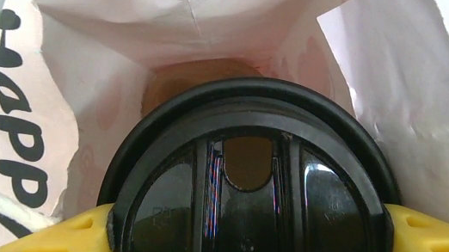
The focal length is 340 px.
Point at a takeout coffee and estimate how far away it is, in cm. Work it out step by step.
Location: (248, 188)
Endpoints: (99, 192), (398, 192)
Apparent span = 398 - 99 = 299 px
True span ≈ 8.3 cm
Depth = focal length * true span / apparent span = 340 * 8.3 / 299 = 9.4 cm
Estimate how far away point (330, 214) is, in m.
0.083
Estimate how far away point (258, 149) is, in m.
0.088
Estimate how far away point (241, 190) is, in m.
0.086
